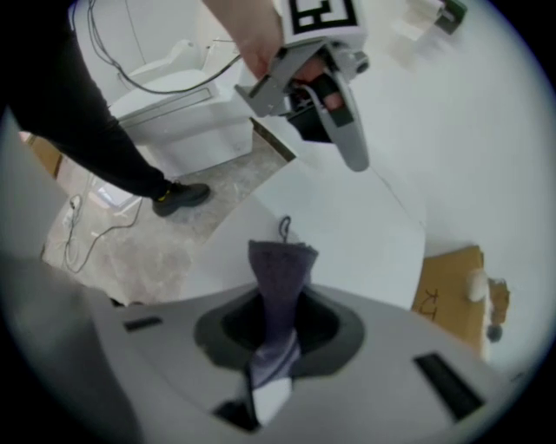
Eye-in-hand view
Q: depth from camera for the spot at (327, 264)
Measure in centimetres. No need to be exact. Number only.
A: 16
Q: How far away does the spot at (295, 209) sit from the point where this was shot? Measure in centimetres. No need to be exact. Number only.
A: 17
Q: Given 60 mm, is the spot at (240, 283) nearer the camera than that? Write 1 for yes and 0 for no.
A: 0
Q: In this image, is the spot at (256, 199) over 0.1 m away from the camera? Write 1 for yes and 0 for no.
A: 1
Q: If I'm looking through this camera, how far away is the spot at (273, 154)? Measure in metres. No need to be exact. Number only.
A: 0.86
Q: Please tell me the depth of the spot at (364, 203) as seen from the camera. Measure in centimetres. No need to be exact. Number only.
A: 22
